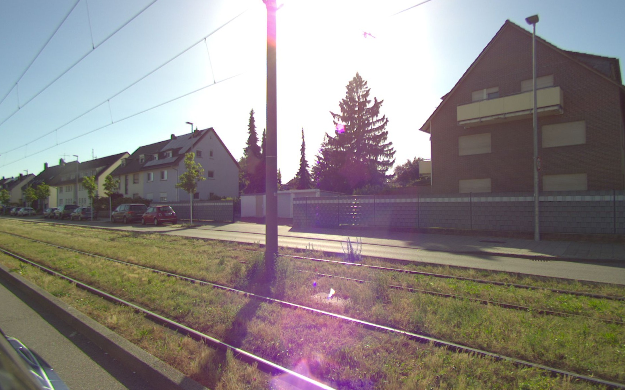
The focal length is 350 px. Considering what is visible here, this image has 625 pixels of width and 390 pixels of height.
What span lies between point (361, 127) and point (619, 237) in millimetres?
35084

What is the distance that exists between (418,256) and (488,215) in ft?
20.7

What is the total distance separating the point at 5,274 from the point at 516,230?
1660cm

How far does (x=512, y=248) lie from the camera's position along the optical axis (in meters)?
12.3

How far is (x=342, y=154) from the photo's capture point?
43163 mm

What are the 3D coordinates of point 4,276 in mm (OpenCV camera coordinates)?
(-6138, 1580, 6928)

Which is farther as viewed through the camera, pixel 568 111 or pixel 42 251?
pixel 568 111

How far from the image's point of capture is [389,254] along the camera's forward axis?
436 inches

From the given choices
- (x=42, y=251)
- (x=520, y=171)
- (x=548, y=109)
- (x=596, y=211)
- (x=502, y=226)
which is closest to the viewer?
(x=42, y=251)

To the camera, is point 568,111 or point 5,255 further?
point 568,111

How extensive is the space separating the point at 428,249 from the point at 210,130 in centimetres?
4075

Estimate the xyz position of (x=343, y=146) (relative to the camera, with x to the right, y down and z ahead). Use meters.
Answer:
(4.24, -6.43, 47.58)

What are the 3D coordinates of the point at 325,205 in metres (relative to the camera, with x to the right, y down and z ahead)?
(0.80, 0.63, 21.27)

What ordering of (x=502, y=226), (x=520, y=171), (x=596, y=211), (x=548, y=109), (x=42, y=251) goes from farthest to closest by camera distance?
1. (x=520, y=171)
2. (x=548, y=109)
3. (x=502, y=226)
4. (x=596, y=211)
5. (x=42, y=251)

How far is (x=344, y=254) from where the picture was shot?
445 inches

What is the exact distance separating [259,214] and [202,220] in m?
4.96

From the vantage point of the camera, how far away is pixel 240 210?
33.5 m

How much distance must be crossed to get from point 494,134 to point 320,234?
12097 mm

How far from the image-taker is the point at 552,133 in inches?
745

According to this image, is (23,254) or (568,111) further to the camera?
(568,111)

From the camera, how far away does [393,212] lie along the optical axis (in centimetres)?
1830

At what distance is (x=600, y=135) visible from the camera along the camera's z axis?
17.4 metres

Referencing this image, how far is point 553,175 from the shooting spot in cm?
1879
